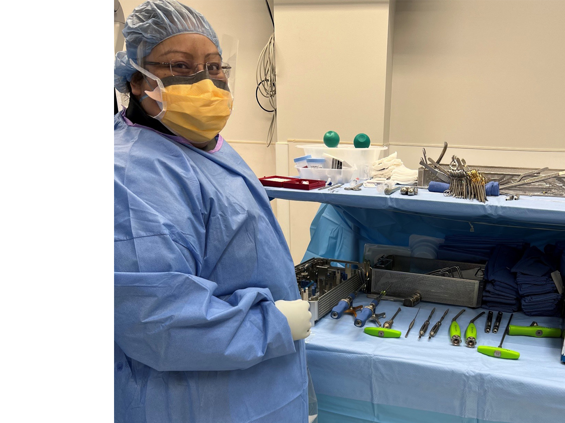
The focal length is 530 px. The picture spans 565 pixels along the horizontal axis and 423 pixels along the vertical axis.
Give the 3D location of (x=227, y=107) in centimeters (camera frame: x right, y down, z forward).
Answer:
(-13, -26, 134)

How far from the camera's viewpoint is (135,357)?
1.12 meters

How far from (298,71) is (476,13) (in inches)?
60.2

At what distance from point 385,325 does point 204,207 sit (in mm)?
925

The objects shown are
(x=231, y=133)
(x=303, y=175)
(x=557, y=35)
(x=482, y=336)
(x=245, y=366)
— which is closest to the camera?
(x=245, y=366)

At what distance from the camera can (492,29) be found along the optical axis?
417 centimetres

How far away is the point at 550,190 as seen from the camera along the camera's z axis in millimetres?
1753

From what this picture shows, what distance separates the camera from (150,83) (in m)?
1.30

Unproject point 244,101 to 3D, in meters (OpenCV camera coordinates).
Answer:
(-0.36, -1.05, 5.12)

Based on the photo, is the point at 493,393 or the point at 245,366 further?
the point at 493,393

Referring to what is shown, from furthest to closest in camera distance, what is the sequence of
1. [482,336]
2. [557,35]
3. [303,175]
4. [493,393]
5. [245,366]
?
[557,35] → [303,175] → [482,336] → [493,393] → [245,366]

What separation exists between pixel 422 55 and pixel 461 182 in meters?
3.03

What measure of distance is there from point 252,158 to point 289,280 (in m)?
3.97

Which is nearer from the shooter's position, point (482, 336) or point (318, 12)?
point (482, 336)

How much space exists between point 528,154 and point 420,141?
910 mm

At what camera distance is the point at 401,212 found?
2.32m

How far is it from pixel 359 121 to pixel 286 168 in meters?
0.77

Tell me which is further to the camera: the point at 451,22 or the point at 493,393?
the point at 451,22

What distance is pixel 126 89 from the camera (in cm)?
141

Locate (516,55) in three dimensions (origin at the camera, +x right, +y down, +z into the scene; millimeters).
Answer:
(1880, -1266, 4125)

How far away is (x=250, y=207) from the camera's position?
4.09 feet

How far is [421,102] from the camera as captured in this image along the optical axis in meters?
4.52

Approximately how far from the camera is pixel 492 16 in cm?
415
